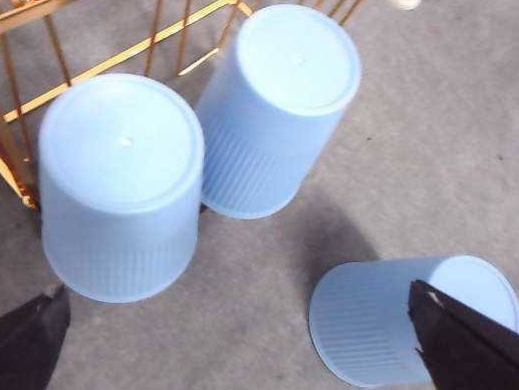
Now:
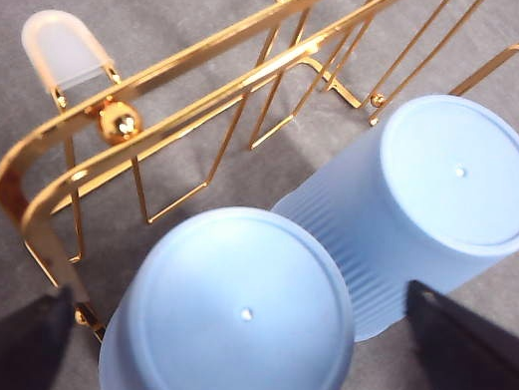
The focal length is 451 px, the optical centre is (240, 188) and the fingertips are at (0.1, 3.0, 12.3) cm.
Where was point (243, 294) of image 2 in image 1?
[125, 129]
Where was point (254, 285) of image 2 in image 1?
[134, 124]
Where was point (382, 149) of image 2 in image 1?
[238, 41]
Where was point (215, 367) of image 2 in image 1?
[102, 170]
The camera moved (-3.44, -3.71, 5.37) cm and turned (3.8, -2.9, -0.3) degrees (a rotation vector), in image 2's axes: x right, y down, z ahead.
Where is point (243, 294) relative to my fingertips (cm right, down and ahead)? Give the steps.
Same point in image 1: (125, 129)
Lens distortion: small
Without the rotation = (125, 129) rotated by (-3.8, 2.9, 0.3) degrees = (150, 159)
Disparity in y = 159 − 294 = -135 px
Pixels from centre = 159 − 188 = -29 px
Depth = (focal length × move down − pixels from centre × move ahead) / disparity = (451 × (-3.71) − (-29) × 5.37) / (-135) = (-1673.21 − (-155.73)) / (-135) = -1517.48 / (-135) = 11.2 cm
Right of the camera = (x − centre x) × depth / focal length = (243 − 240) × 11.2 / 451 = 0.1 cm
Down from the camera = (y − centre y) × depth / focal length = (294 − 188) × 11.2 / 451 = 2.6 cm
From the fingertips = (right, down, depth) − fingertips = (0.1, 2.6, 11.2) − (0.1, 3.0, 12.3) = (0.0, -0.4, -1.1) cm
Between the fingers? yes
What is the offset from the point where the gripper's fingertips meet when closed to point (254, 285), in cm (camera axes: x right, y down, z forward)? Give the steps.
Same point in image 1: (134, 124)
Lens distortion: small
Without the rotation = (134, 124) rotated by (-3.8, 2.9, 0.3) degrees = (159, 154)
Disparity in y = 154 − 285 = -131 px
Pixels from centre = 154 − 188 = -34 px
Depth = (focal length × move down − pixels from centre × move ahead) / disparity = (451 × (-3.71) − (-34) × 5.37) / (-131) = (-1673.21 − (-182.58)) / (-131) = -1490.63 / (-131) = 11.4 cm
Right of the camera = (x − centre x) × depth / focal length = (254 − 240) × 11.4 / 451 = 0.4 cm
Down from the camera = (y − centre y) × depth / focal length = (285 − 188) × 11.4 / 451 = 2.5 cm
From the fingertips = (right, down, depth) − fingertips = (0.4, 2.5, 11.4) − (0.1, 3.0, 12.3) = (0.3, -0.5, -0.9) cm
Between the fingers? yes
